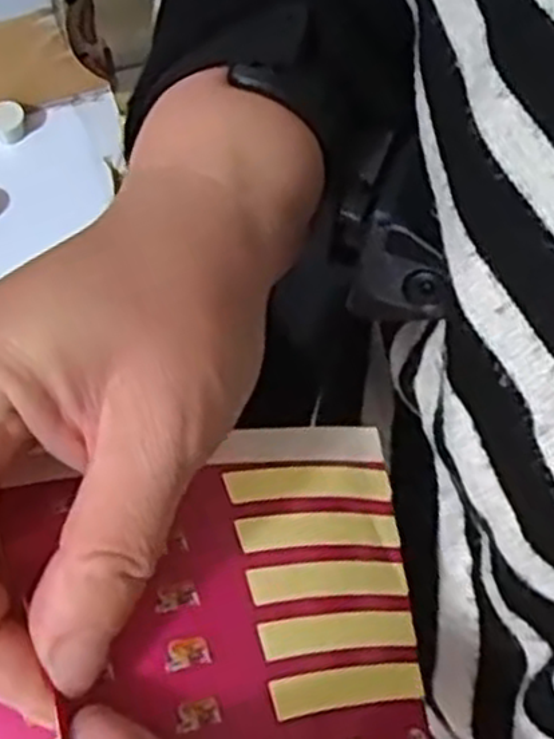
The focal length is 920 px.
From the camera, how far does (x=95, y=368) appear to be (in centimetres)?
18.2

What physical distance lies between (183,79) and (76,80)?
0.181m

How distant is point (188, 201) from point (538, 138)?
0.077 m

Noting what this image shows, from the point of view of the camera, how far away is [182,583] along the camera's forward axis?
20.6 cm

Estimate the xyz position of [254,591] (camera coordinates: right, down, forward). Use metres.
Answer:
(-0.006, 0.049, 0.215)

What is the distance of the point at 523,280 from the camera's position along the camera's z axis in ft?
0.667

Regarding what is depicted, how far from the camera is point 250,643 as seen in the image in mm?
208

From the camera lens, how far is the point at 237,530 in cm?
22.0

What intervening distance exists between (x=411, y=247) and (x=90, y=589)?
11.8 centimetres

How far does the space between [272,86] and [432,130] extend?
0.135 feet

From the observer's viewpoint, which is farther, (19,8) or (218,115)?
(19,8)

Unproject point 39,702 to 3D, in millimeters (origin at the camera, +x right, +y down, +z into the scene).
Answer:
(-45, 62, 177)

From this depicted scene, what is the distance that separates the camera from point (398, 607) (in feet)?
0.789

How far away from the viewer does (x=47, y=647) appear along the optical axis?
179mm

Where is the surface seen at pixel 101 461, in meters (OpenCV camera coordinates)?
(-0.036, 0.018, 0.186)

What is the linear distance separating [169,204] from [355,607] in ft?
0.347

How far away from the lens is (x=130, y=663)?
0.194m

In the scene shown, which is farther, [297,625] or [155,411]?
[297,625]

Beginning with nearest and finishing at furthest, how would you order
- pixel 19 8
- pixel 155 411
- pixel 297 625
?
1. pixel 155 411
2. pixel 297 625
3. pixel 19 8

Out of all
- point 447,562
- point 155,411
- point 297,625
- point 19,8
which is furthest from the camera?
point 19,8

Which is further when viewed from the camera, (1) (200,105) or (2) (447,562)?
(2) (447,562)

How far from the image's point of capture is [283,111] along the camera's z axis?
0.737 feet

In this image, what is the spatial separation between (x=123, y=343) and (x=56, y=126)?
0.253 meters
